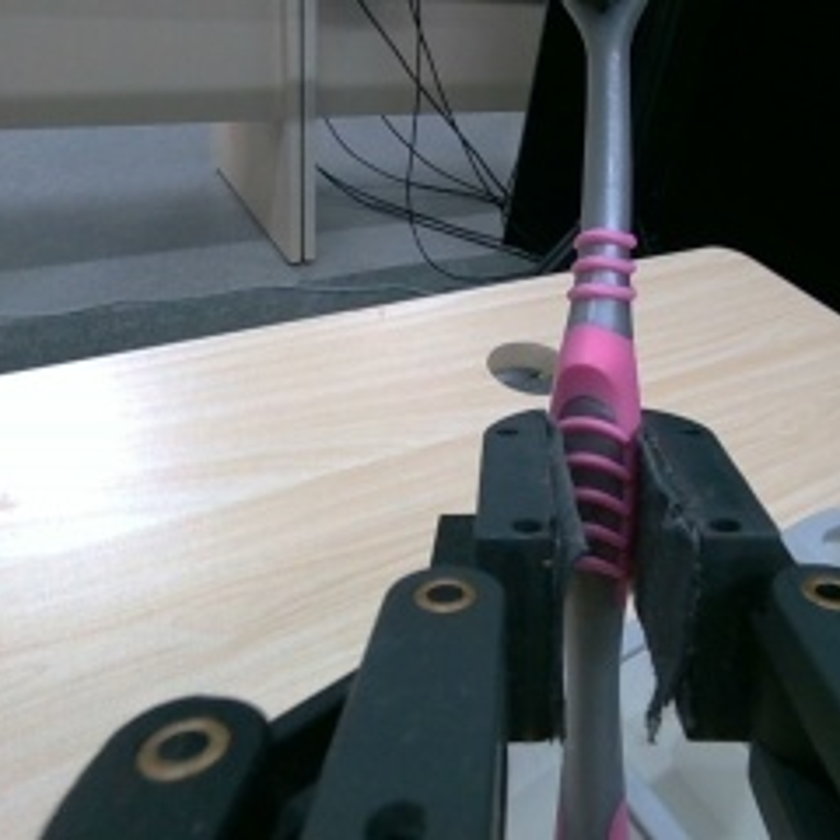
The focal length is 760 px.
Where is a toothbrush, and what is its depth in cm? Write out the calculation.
Location: (596, 386)
Edge pixels: (554, 419), (638, 420)
Size in the image = √((638 - 554)² + (420 - 419)²) = 84 px
Real size ≈ 1.1 cm
Distance = focal length · real size / size in the image = 760 · 1.1 / 84 = 10.0 cm
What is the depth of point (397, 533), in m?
0.32
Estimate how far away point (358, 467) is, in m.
0.34
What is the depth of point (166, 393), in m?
0.35
